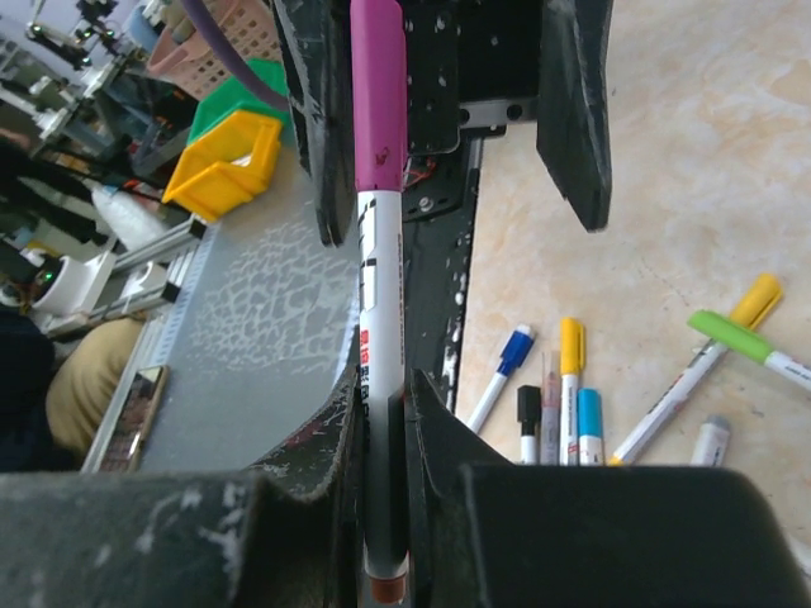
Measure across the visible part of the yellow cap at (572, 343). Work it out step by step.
Actual size ≈ 3.8 cm
Edge pixels: (572, 318), (572, 373)
Size in the image = 373 − 318 = 55 px
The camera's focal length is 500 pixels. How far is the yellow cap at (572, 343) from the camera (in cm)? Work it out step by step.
Distance from the camera = focal length × actual size ÷ size in the image = 500 × 3.8 ÷ 55 = 34.5 cm
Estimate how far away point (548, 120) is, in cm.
15.5
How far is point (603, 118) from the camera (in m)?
0.12
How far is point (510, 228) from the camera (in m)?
0.42
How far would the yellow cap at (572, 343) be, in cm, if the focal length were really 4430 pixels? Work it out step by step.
Distance from the camera = focal length × actual size ÷ size in the image = 4430 × 3.8 ÷ 55 = 306.1 cm
